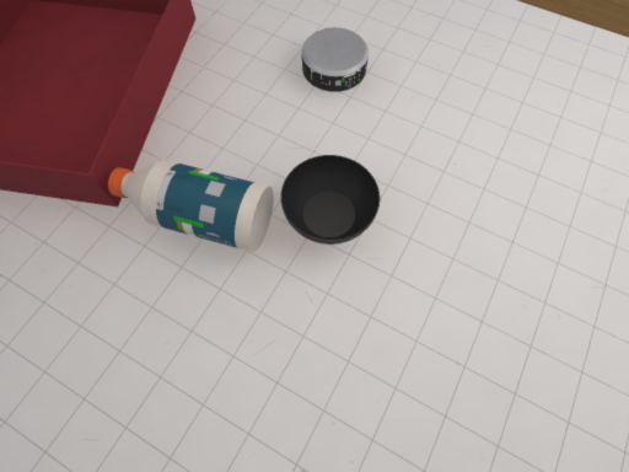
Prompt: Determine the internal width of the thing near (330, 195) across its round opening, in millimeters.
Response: approx. 98 mm

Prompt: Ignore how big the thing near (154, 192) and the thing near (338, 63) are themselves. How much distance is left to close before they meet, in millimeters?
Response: approx. 177 mm

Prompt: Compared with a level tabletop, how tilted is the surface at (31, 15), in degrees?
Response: approx. 0 degrees

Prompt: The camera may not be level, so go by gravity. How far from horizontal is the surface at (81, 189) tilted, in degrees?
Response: approx. 90 degrees

